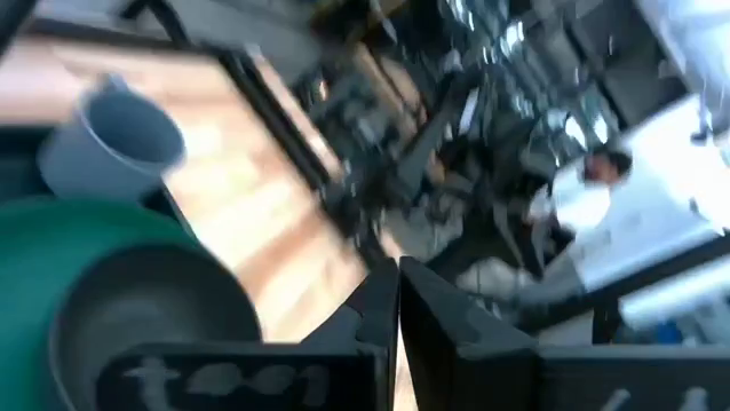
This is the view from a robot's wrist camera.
distance from camera to the spot at pixel <566, 42>? No need to be exact.
Answer:
11 ft
distance from camera to the spot at pixel <525, 311>? No need to be exact.
Answer:
2 ft
distance from camera to the spot at pixel <668, 40>? No need to be exact.
Answer:
10 ft
distance from camera to the spot at pixel <669, 187>? No need to be exact.
Answer:
10 ft
distance from camera to the spot at pixel <562, 85>? No need to be exact.
Answer:
11 ft
